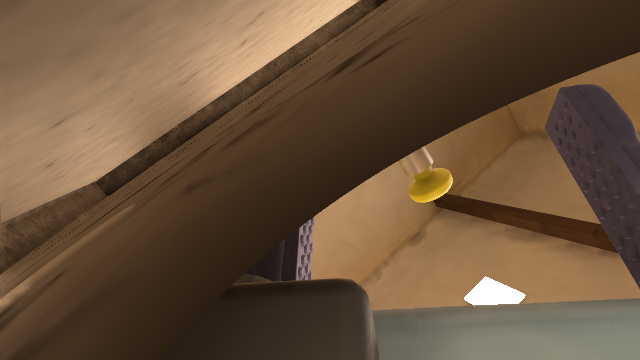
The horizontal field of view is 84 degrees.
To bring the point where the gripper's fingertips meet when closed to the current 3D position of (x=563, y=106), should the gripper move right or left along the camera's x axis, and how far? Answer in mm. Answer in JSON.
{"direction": "right", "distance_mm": 70}

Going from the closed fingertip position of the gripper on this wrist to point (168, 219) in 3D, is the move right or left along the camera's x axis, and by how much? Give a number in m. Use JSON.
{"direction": "left", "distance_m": 0.019}

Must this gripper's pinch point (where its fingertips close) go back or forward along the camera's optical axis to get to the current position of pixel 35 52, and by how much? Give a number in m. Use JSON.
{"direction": "forward", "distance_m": 0.054}

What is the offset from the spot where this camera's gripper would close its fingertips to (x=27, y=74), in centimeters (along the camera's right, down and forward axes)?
(-15.2, -4.1, 7.0)

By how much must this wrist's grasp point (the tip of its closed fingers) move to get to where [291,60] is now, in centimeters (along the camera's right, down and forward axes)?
(-13.7, -56.9, 162.7)

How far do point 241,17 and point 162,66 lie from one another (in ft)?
0.336

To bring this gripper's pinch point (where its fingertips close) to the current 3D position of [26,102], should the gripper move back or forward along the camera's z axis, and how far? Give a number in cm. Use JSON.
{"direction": "forward", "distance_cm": 10.4}

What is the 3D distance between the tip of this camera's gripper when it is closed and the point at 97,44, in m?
0.172

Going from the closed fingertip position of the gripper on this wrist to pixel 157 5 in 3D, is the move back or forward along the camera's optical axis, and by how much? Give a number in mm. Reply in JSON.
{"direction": "forward", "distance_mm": 97}

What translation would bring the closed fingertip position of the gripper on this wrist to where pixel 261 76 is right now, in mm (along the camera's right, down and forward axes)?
(-277, -478, 1584)

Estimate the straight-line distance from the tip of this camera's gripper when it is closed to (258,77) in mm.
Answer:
1674

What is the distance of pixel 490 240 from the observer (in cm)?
449.1

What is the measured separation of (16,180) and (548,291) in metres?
4.142

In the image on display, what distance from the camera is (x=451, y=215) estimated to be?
17.683 feet

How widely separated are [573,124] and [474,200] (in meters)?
5.210

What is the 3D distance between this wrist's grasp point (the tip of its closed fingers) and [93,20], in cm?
14.4

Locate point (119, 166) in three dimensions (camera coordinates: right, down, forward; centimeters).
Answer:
(-85.6, -5.8, 152.6)

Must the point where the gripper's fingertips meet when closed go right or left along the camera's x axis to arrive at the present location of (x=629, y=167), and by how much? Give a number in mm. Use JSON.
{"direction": "right", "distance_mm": 72}

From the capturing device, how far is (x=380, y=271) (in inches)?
207.22

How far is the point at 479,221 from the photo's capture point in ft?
16.105
